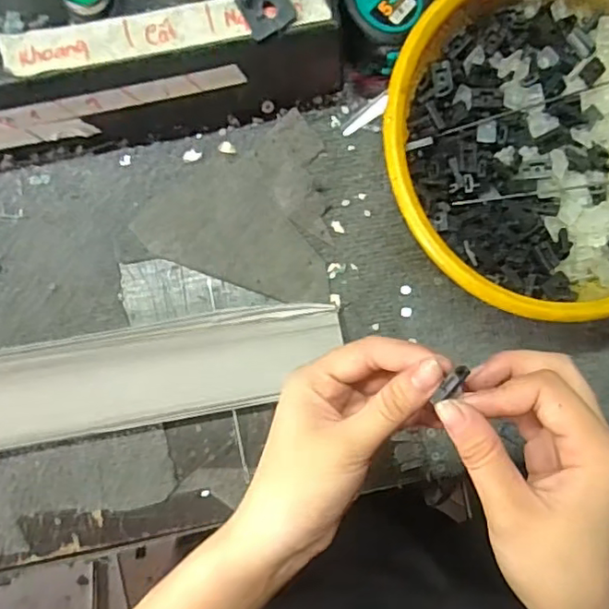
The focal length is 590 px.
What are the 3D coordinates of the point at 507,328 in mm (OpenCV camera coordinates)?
(161, 20, 442)

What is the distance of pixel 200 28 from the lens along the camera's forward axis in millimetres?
406

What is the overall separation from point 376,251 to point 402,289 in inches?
1.39

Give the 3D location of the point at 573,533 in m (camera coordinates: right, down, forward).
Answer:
(0.111, 0.094, 0.216)

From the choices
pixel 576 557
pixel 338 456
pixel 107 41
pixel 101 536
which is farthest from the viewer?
pixel 101 536

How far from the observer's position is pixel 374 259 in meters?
0.46

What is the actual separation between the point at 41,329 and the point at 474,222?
12.77 inches

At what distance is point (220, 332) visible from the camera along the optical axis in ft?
1.44

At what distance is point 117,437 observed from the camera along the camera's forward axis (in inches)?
18.05

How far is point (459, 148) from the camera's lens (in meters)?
0.40

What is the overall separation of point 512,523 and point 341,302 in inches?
9.99

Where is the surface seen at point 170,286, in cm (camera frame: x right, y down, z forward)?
(-9.5, -0.8, 47.3)

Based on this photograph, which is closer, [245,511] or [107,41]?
[245,511]

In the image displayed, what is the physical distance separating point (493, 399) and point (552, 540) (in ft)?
0.21

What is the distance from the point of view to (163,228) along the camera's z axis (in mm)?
474

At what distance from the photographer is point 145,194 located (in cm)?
47.9

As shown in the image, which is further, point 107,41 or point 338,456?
point 107,41

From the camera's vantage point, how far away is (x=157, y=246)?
1.547 feet

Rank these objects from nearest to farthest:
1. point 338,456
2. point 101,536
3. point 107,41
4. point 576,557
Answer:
point 576,557 → point 338,456 → point 107,41 → point 101,536

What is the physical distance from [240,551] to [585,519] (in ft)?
0.51

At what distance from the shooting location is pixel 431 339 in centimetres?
44.6

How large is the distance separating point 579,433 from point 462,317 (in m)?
0.23
